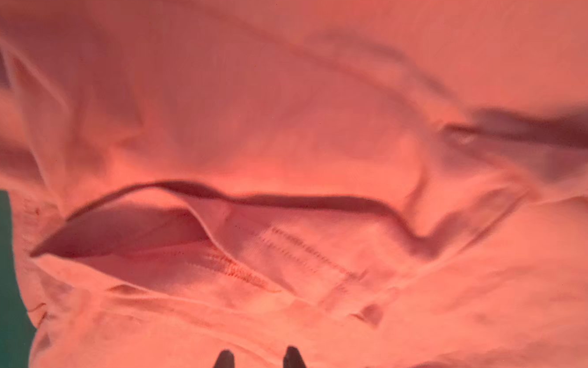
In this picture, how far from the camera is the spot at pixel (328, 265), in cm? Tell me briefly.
The z-distance from the camera to the spot at pixel (328, 265) is 15.0 cm.

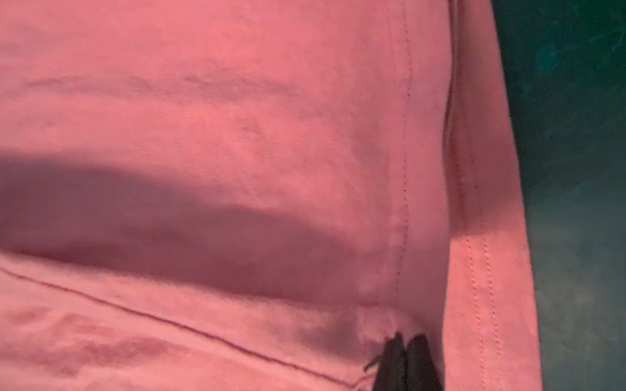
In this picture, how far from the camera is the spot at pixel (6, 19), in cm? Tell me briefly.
The z-distance from the camera to the spot at pixel (6, 19) is 18.0 cm.

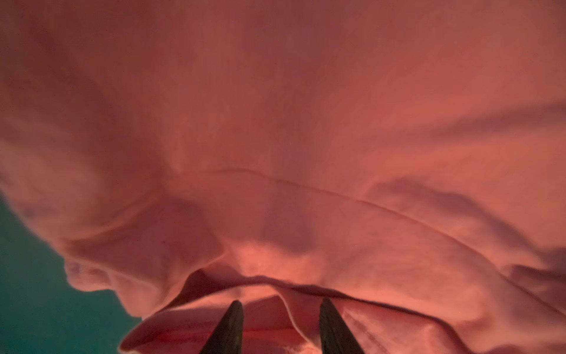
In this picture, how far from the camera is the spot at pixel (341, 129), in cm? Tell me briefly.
The z-distance from the camera to the spot at pixel (341, 129) is 6.9 cm.

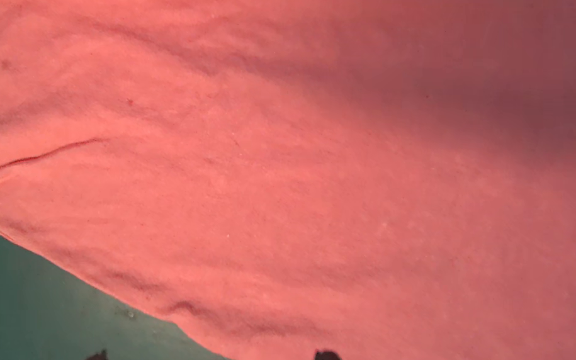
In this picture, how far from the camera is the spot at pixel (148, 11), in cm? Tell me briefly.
The z-distance from the camera to the spot at pixel (148, 11) is 19.7 cm.

